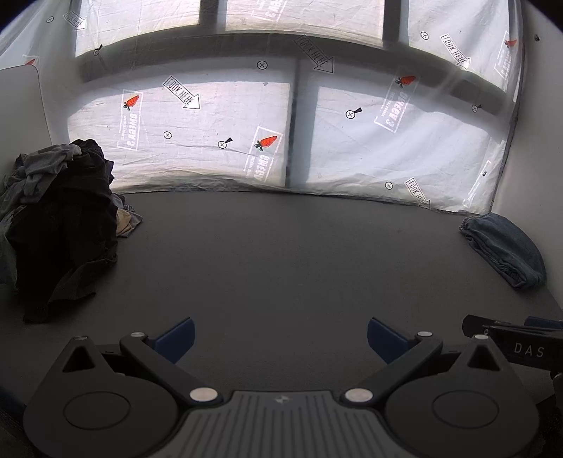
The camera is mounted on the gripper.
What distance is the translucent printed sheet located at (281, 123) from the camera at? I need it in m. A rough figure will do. It's about 0.76 m away.
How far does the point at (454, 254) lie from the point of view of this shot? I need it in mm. 699 mm.
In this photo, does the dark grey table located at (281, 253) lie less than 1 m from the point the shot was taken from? yes
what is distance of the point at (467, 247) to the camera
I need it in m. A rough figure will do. 0.74 m, roughly.
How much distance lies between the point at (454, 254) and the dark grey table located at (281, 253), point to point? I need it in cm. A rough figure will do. roughly 55 cm
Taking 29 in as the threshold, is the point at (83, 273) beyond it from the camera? no
